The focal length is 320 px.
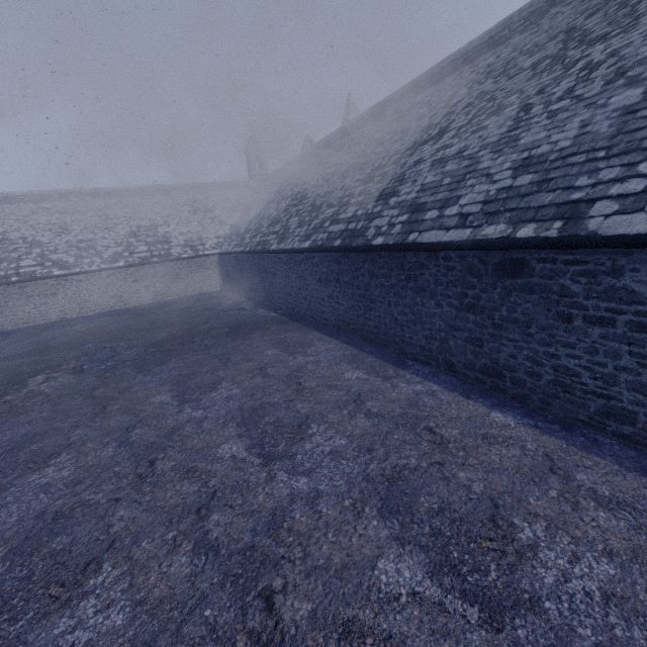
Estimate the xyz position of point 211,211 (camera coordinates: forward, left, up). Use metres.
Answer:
(27.75, 9.58, 9.58)

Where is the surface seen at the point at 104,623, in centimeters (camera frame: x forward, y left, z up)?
(315, 213, -292)

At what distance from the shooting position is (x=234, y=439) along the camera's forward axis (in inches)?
230

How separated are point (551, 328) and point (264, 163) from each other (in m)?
32.5

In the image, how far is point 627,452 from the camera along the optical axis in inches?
173

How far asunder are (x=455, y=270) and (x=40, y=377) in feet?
42.0

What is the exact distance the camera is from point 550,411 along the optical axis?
5.32 meters

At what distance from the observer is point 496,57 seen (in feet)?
31.1

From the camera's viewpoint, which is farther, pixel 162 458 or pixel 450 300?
pixel 450 300

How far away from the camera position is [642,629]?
260cm

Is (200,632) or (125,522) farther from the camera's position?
(125,522)

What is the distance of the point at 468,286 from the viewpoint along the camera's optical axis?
6141 mm

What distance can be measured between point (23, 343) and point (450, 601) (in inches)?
809

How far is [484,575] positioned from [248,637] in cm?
227

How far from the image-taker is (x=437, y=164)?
806cm

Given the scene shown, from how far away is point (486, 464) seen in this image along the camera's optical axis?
14.7 ft

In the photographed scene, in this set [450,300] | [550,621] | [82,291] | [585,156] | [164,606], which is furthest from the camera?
[82,291]

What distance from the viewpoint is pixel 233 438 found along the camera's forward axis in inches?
231

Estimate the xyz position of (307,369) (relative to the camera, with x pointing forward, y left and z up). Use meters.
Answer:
(8.43, 0.41, -1.20)

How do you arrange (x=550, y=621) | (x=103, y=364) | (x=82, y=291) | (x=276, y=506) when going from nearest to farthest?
(x=550, y=621), (x=276, y=506), (x=103, y=364), (x=82, y=291)

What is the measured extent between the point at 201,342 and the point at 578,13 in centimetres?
1393

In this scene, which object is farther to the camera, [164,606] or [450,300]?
[450,300]

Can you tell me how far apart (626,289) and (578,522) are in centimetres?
285
